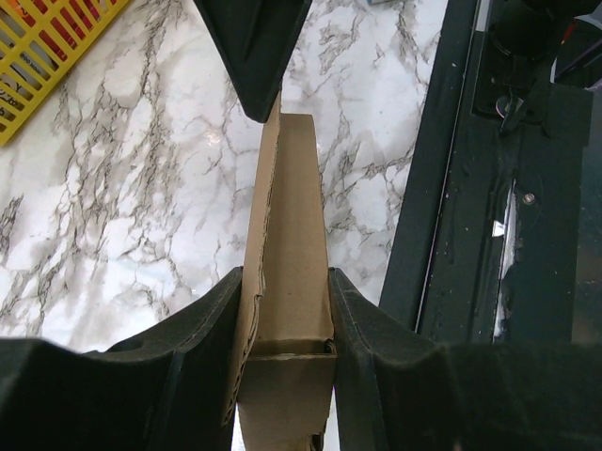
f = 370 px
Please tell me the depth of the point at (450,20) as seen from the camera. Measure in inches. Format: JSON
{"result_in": 16.4}
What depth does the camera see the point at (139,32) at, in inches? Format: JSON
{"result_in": 17.0}
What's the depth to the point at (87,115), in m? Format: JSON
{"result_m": 0.402}
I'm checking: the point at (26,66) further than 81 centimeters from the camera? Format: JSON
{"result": false}
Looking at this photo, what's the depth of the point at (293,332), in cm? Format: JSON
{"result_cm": 11.3}
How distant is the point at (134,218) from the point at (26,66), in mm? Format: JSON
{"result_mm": 187}
